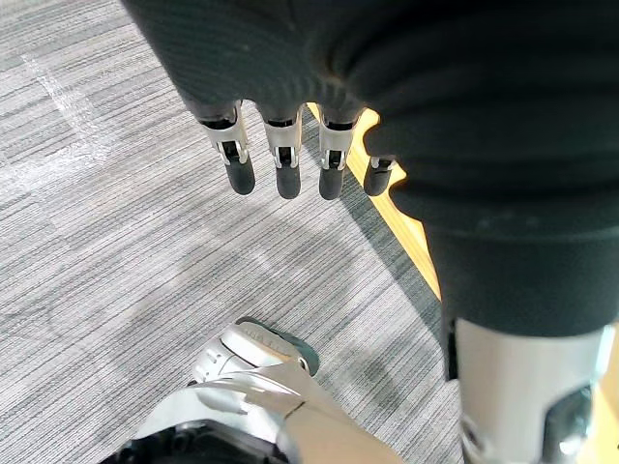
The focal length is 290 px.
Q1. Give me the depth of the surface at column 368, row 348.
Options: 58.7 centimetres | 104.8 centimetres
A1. 58.7 centimetres

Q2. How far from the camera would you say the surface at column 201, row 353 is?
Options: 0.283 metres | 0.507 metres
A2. 0.507 metres

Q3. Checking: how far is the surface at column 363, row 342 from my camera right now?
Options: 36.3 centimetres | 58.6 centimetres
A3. 58.6 centimetres

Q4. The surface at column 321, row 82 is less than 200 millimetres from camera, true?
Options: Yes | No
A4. Yes

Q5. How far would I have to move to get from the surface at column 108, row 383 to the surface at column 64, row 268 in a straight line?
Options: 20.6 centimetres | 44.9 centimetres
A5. 20.6 centimetres

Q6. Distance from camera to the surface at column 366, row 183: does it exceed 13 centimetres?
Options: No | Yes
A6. Yes

